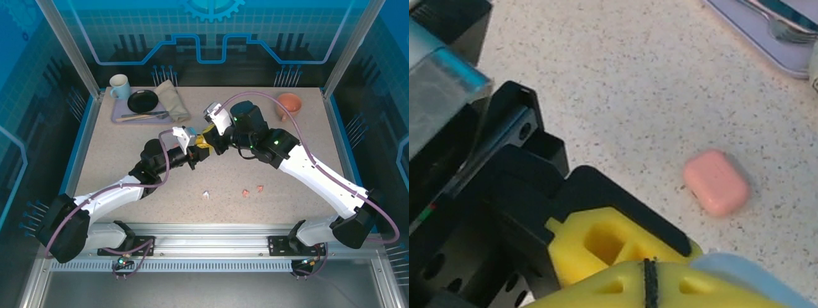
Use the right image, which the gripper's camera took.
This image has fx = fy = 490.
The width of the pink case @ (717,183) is 2 in.
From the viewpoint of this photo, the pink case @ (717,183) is 17 in away.
